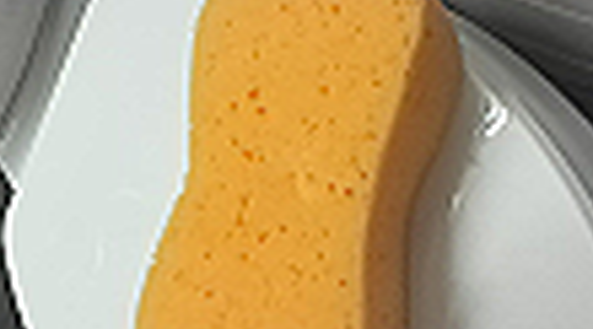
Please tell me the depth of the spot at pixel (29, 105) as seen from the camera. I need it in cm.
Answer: About 47 centimetres
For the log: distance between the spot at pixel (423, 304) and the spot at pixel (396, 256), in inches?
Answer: About 1 inch
